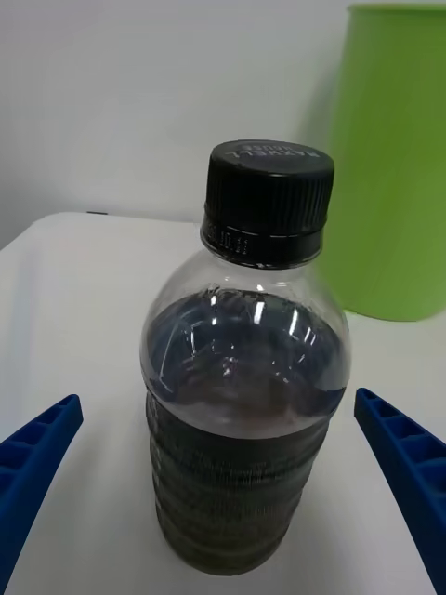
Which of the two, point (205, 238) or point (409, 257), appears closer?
point (205, 238)

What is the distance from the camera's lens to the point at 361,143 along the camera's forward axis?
26.8cm

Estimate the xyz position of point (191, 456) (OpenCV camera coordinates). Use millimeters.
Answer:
(-9, 47, 110)

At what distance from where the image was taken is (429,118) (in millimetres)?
233

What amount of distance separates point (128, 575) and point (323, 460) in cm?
11.6

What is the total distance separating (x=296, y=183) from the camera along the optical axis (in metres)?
0.077

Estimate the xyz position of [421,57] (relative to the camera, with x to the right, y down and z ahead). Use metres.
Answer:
(0.121, -0.147, 0.219)

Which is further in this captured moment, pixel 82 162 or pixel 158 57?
pixel 82 162

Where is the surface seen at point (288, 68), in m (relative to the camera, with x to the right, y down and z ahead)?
(0.066, -0.229, 0.359)

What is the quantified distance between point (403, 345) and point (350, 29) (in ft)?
0.800

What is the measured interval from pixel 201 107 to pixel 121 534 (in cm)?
38.4

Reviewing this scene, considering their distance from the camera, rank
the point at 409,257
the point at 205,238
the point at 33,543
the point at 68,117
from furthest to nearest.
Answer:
the point at 68,117
the point at 409,257
the point at 33,543
the point at 205,238

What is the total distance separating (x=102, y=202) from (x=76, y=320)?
219 millimetres

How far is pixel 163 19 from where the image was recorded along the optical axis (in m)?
0.345

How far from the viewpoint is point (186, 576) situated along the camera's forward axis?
0.159 metres

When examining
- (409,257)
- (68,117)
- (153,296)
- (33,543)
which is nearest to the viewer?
(33,543)

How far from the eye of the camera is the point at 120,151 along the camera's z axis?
0.425 metres

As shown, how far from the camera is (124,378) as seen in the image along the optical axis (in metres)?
0.252

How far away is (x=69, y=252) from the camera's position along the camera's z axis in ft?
1.283

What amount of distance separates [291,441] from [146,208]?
16.10 inches

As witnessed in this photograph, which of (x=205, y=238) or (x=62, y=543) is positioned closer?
(x=205, y=238)

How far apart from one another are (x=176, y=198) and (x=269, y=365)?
1.276 feet

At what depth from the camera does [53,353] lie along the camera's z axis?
26.8 centimetres
